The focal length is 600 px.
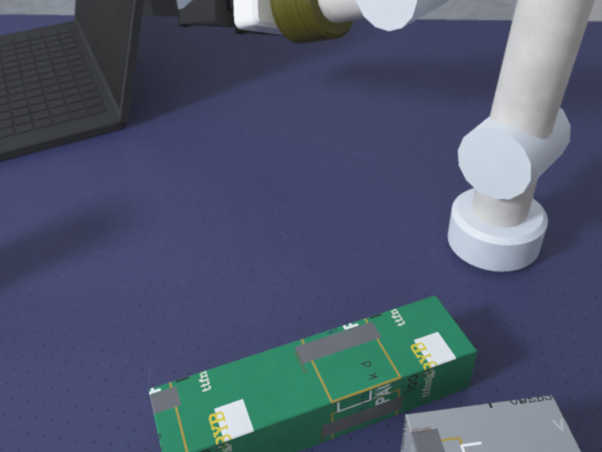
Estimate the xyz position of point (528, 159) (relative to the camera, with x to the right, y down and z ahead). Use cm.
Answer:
(14.6, -4.3, 38.7)

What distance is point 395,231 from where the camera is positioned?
0.50m

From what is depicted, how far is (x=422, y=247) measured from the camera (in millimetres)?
485

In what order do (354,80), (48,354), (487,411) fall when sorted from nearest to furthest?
(487,411) < (48,354) < (354,80)

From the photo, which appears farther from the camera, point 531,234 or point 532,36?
point 531,234

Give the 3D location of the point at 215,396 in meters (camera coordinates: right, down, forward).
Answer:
(-0.049, 0.097, 0.341)

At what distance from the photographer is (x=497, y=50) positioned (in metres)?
0.75

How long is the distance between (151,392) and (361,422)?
0.412 feet

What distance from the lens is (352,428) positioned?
1.185ft

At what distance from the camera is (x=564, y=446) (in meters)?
0.30

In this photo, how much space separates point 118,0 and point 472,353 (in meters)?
0.51

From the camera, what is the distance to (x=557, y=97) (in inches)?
14.86

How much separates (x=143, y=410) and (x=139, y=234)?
0.573ft

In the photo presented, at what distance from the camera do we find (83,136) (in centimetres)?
62.9

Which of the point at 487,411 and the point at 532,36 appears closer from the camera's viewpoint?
the point at 487,411

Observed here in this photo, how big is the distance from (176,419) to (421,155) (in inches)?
14.07

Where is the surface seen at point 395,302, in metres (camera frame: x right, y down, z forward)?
(0.070, 0.056, 0.442)

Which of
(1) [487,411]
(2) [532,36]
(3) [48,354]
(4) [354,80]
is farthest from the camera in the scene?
(4) [354,80]

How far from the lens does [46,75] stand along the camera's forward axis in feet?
2.37

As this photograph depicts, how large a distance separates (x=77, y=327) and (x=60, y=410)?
2.71 inches

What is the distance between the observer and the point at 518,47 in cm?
36.2

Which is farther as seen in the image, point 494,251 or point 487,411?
point 494,251
